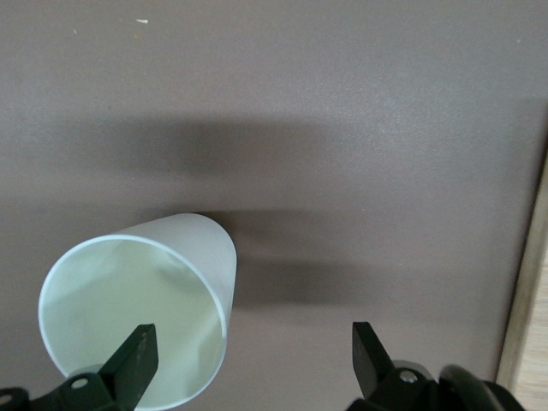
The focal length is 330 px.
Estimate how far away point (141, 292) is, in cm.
18.6
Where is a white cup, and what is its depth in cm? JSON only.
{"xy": [164, 271], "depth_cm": 20.9}
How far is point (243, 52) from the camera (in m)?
0.18
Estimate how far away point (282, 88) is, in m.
0.18
